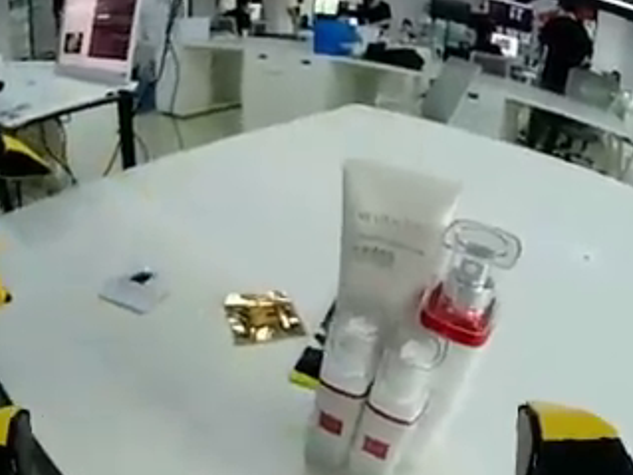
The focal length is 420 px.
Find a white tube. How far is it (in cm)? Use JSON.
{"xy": [395, 211], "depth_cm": 20.0}
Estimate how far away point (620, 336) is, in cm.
33.4
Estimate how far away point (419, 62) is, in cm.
234.0
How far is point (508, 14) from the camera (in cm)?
381.6
